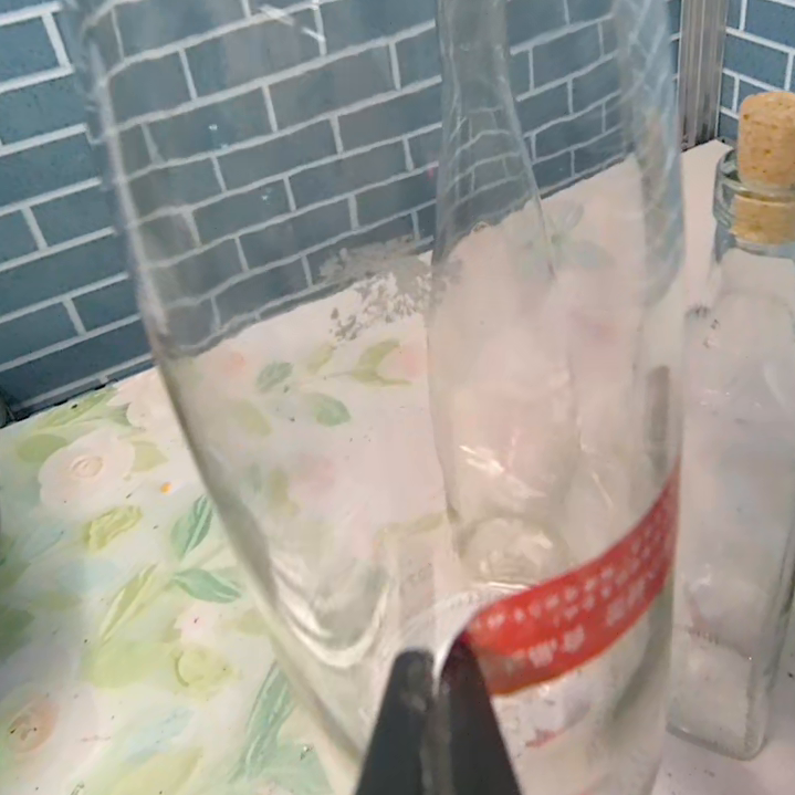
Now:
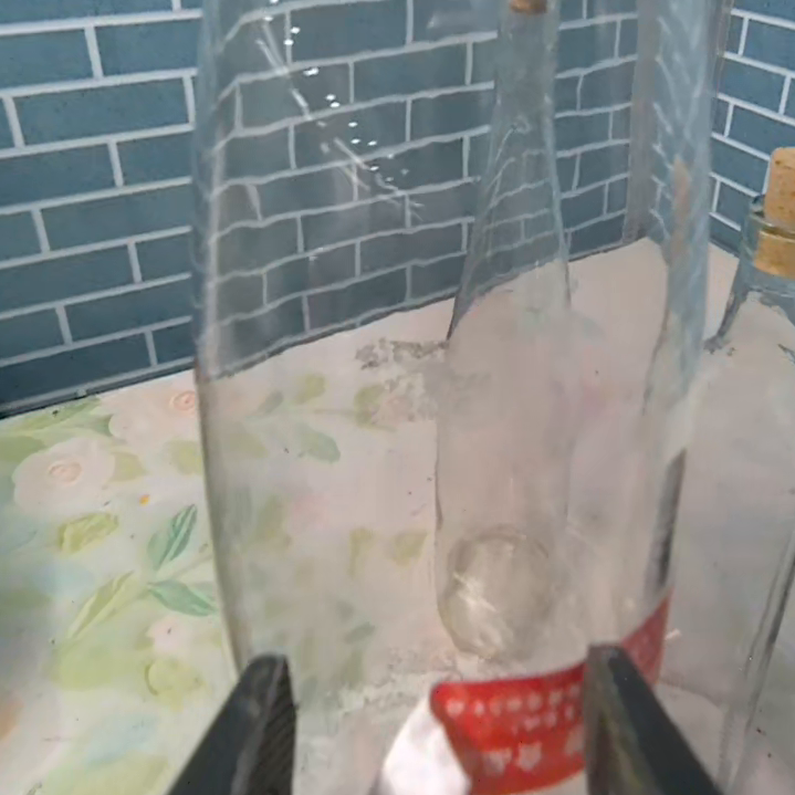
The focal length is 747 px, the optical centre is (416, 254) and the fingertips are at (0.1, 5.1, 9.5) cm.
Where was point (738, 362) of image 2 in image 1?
[722, 332]
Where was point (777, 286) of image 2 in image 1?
[759, 250]
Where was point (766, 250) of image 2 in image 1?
[742, 215]
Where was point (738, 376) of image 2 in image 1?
[723, 345]
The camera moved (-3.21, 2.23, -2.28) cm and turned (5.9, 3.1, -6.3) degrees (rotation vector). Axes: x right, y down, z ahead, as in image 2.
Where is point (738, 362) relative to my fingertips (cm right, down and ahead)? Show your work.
Match in image 1: (722, 332)
Lens distortion: small
Corrected for the turn = (722, 332) rotated by (-5.9, -3.1, 6.3) degrees = (666, 439)
Shift in y = 439 - 362 = 77 px
Pixels from centre = 439 - 254 = 185 px
Depth = (focal length * move down - pixels from centre * move ahead) / shift = (747 * 2.23 - 185 * (-2.28)) / 77 = (1665.81 - (-421.8)) / 77 = 2087.61 / 77 = 27.1 cm
Right of the camera: about 11.6 cm
Down from the camera: about 3.6 cm
Offset = (right, down, depth) - fingertips = (11.6, 3.6, 27.1) - (0.1, 5.1, 9.5) = (11.5, -1.5, 17.6) cm
Between the fingers? no
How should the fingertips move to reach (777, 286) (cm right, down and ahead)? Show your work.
Match in image 1: (759, 250)
Lens distortion: small
Corrected for the turn = (759, 250) rotated by (-5.9, -3.1, 6.3) degrees = (708, 361)
Shift in y = 361 - 286 = 75 px
Pixels from centre = 361 - 254 = 107 px
Depth = (focal length * move down - pixels from centre * move ahead) / shift = (747 * 2.23 - 107 * (-2.28)) / 75 = (1665.81 - (-243.96)) / 75 = 1909.77 / 75 = 25.5 cm
Right of the camera = (x - centre x) * depth / focal length = (777 - 416) * 25.5 / 747 = 12.3 cm
Down from the camera = (y - centre y) * depth / focal length = (286 - 254) * 25.5 / 747 = 1.1 cm
Offset = (right, down, depth) - fingertips = (12.3, 1.1, 25.5) - (0.1, 5.1, 9.5) = (12.2, -4.0, 16.0) cm
Between the fingers? no
